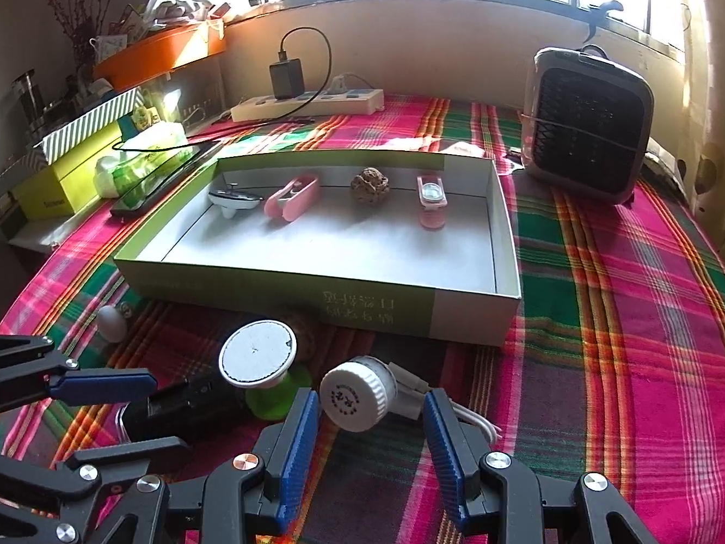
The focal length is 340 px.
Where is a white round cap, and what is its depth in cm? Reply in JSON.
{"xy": [356, 393], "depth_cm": 12.2}
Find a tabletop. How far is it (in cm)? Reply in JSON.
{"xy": [642, 329], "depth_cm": 15.5}
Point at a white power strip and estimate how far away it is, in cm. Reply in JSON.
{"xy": [314, 108], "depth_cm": 42.8}
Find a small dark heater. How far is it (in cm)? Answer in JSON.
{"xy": [588, 122], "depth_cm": 19.7}
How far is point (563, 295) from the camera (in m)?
0.177
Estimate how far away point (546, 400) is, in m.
0.137
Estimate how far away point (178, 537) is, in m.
0.061
